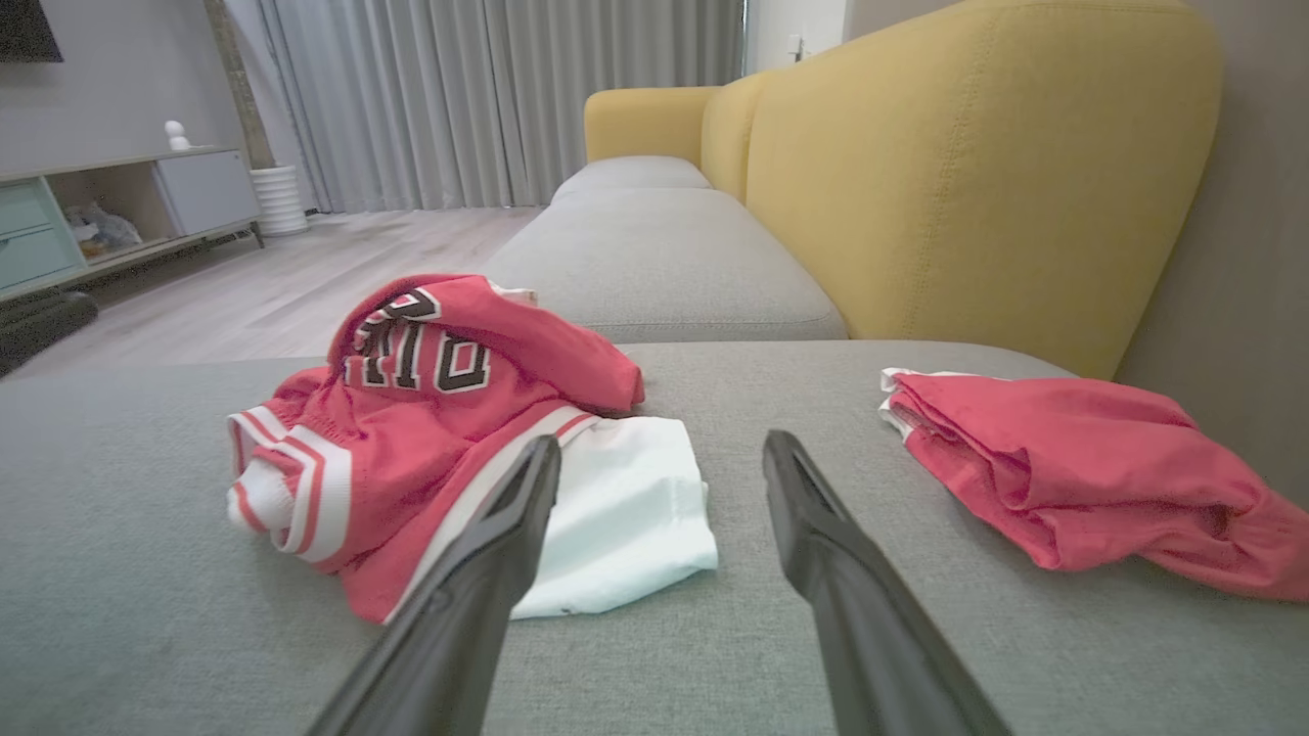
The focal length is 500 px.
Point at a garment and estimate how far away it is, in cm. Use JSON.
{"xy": [393, 430], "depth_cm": 22.3}
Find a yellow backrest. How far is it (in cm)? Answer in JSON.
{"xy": [979, 146], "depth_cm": 48.7}
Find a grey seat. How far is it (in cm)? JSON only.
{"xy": [184, 635], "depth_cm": 19.6}
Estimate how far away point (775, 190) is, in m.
1.130
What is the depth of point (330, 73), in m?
3.116
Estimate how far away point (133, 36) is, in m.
2.158
